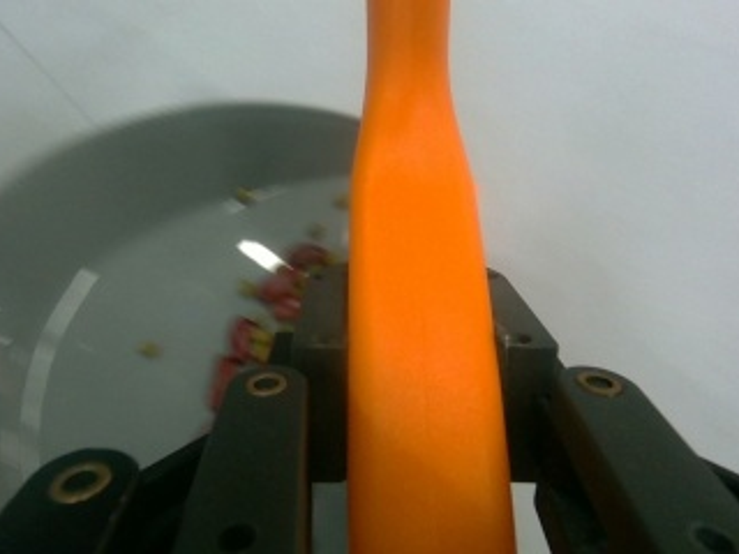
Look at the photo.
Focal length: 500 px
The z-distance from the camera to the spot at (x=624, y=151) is 0.18 metres.
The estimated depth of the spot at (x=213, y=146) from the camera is 0.18 metres.
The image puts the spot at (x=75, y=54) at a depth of 0.25 metres.
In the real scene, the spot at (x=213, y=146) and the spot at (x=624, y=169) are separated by 0.14 metres, point to point.
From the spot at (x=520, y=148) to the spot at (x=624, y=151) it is 0.04 metres.
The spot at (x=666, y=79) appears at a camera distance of 0.19 metres.
